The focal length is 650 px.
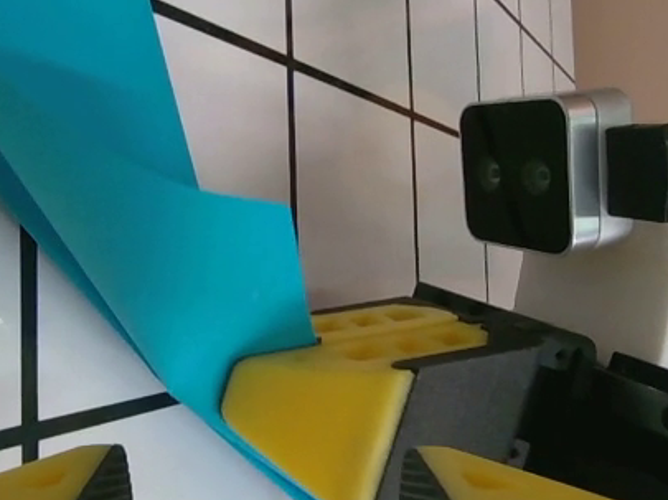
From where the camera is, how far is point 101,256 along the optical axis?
122 mm

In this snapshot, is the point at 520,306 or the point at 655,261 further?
the point at 520,306

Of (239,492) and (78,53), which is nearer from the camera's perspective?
(78,53)

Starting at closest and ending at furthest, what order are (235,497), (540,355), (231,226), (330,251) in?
(231,226) → (540,355) → (235,497) → (330,251)

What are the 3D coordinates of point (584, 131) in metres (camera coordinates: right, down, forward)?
(0.061, -0.029, 0.168)

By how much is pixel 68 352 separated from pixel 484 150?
12.4 cm

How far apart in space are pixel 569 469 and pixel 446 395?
0.046m

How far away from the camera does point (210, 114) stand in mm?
179

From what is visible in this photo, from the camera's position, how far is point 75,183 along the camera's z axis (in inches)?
4.57

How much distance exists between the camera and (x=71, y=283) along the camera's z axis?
0.136 m

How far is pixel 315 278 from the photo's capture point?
0.225m

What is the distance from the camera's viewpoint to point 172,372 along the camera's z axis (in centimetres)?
13.9

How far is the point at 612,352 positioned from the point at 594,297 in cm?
1.5

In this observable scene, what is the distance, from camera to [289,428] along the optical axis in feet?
0.461

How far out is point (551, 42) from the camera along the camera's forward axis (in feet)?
1.849

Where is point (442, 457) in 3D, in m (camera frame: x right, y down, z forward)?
(0.014, 0.027, 0.088)

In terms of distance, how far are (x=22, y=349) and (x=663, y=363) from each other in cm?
15.5
